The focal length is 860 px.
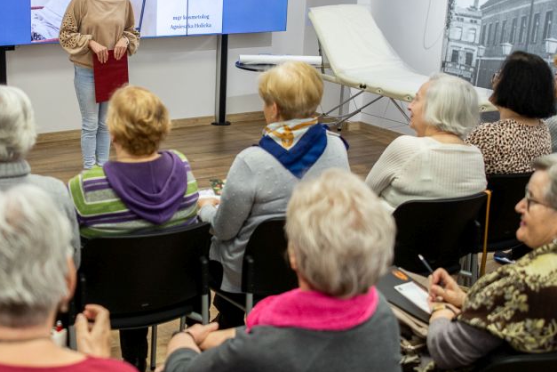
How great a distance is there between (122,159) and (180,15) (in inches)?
172

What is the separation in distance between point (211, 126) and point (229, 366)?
586 centimetres

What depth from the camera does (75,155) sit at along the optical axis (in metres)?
6.32

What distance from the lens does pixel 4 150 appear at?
7.60ft

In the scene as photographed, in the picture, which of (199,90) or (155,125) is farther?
(199,90)

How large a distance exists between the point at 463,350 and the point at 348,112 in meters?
5.90

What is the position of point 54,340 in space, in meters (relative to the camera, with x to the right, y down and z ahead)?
(-0.42, 0.29, 1.60)

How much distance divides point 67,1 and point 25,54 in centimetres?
54

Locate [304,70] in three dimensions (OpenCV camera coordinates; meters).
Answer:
(0.09, -0.40, 2.97)

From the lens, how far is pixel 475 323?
2.01m

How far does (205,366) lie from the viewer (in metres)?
1.73

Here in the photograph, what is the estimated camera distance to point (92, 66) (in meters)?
5.45

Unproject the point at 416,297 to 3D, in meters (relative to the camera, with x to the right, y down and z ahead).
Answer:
(0.38, 0.31, 2.43)

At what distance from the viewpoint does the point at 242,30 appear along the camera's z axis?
7.23m

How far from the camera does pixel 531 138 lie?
11.5 feet

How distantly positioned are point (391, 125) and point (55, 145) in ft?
9.37

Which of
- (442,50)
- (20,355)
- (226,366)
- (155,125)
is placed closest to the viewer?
(20,355)

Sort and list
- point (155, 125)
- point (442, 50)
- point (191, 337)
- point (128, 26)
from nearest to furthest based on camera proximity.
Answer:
point (191, 337) < point (155, 125) < point (128, 26) < point (442, 50)

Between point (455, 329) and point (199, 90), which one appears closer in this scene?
point (455, 329)

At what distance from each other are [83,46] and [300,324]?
4.05 meters

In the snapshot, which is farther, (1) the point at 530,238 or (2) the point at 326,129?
(2) the point at 326,129

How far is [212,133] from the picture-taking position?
719 centimetres

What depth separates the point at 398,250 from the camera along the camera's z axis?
3.12m
